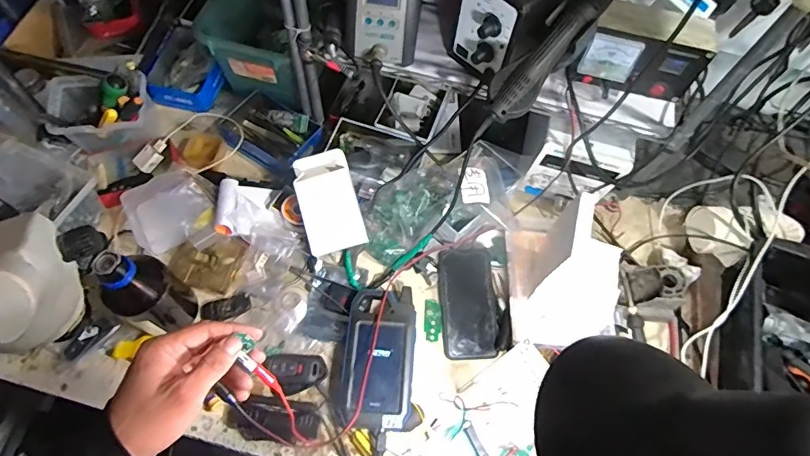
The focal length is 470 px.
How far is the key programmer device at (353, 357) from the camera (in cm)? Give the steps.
Edge pixels: (379, 289), (371, 429)
True span across the line of sight ≈ 19.1 cm
Span in the image = √((379 - 371)² + (429 - 289)²) = 140 px
Depth = focal length · true span / span in the image = 470 · 19.1 / 140 = 64.1 cm
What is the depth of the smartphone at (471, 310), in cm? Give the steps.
Edge pixels: (463, 248), (475, 359)
True span across the line of sight ≈ 16.5 cm
Span in the image = √((475 - 463)² + (359 - 248)²) = 112 px
Depth = focal length · true span / span in the image = 470 · 16.5 / 112 = 69.2 cm
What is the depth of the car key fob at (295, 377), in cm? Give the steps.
Edge pixels: (264, 365), (326, 365)
True span across the line of sight ≈ 8.5 cm
Span in the image = 326 - 264 = 62 px
Depth = focal length · true span / span in the image = 470 · 8.5 / 62 = 64.4 cm
